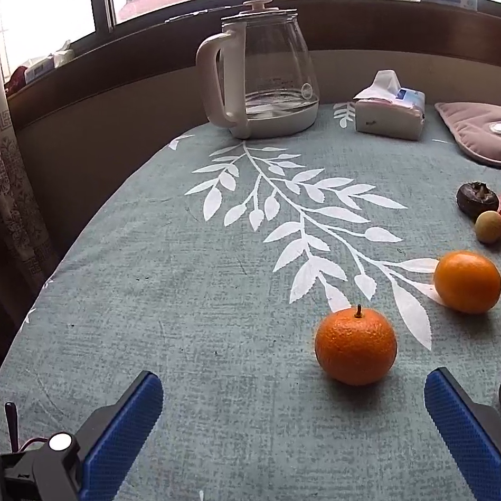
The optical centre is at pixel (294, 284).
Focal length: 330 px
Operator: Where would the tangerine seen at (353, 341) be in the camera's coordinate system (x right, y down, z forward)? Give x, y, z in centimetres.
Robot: (2.7, 2.8, 14.3)
